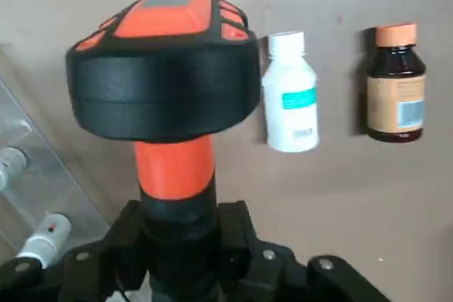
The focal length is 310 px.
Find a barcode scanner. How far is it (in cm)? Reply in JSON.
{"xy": [163, 90], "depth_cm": 7.5}
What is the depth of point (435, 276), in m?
0.37
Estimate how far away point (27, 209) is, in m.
0.33
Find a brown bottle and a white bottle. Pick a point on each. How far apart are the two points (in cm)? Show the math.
Brown bottle: at (395, 82), depth ≈ 25.5 cm
White bottle: at (291, 91), depth ≈ 25.3 cm
Difference across the image ≈ 8.8 cm
Depth difference = 25.5 − 25.3 = 0.2 cm
Distance = √(difference across the image² + depth difference²) = √(8.8² + 0.2²) = 8.8 cm
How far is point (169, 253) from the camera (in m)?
0.11
